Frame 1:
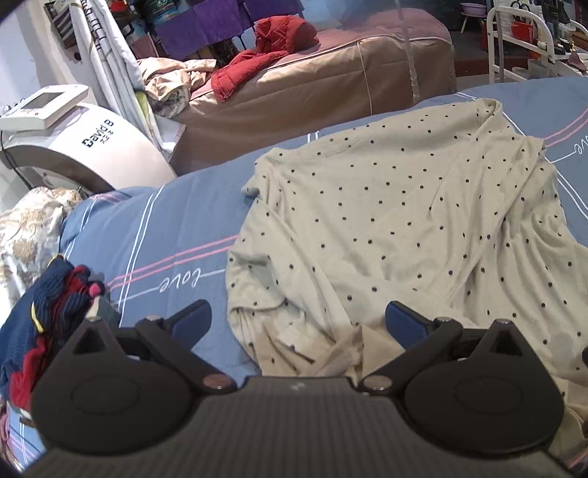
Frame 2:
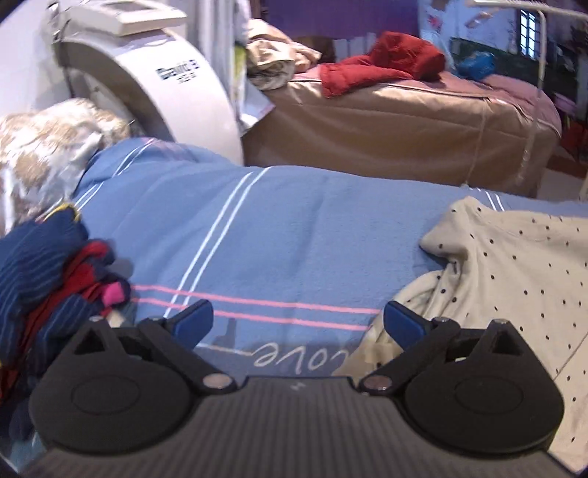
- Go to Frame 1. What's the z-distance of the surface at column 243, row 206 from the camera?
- 352mm
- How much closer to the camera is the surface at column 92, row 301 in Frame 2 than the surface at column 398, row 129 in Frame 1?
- 153mm
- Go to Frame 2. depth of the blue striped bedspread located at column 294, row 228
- 256mm
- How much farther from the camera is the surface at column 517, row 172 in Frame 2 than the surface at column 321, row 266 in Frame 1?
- 509mm
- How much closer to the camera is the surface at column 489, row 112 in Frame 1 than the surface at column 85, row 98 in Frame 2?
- 204mm
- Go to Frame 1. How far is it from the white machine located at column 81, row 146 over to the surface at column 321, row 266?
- 816mm
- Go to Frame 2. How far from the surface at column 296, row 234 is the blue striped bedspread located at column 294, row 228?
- 8mm
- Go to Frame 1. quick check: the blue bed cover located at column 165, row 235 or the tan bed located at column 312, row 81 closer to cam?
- the blue bed cover
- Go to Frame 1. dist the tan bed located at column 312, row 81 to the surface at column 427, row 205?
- 826mm
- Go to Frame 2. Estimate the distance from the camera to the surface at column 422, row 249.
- 224mm
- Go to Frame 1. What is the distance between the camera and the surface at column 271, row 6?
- 1297mm
